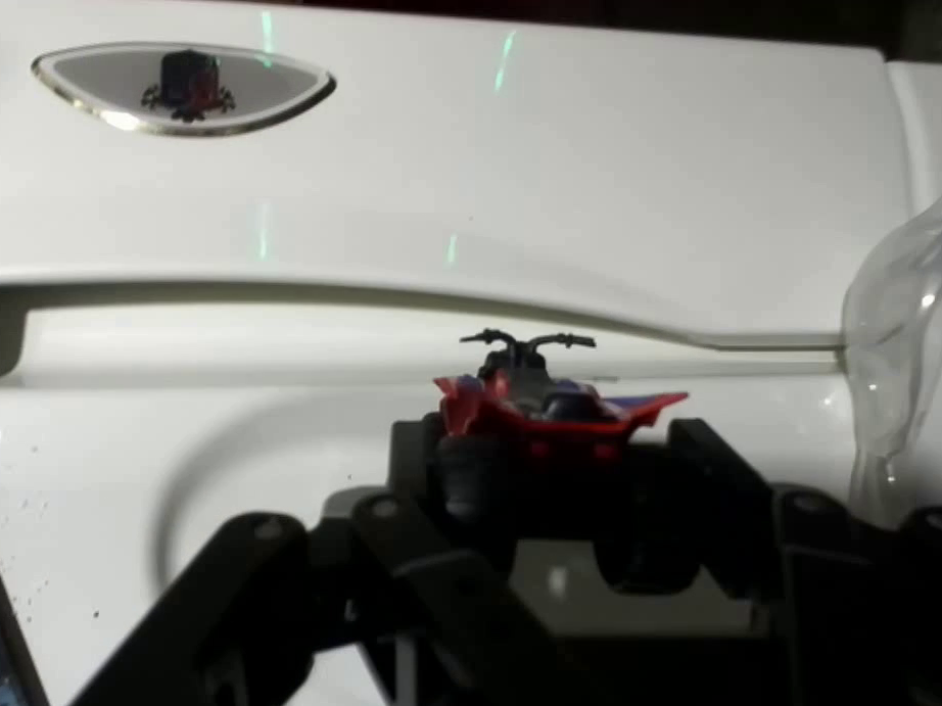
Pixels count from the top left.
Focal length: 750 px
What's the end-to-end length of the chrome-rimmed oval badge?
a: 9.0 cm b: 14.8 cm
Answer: a
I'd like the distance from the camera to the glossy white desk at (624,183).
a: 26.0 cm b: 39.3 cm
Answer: a
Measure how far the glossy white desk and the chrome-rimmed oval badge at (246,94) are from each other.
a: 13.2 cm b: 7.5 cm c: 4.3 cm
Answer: a
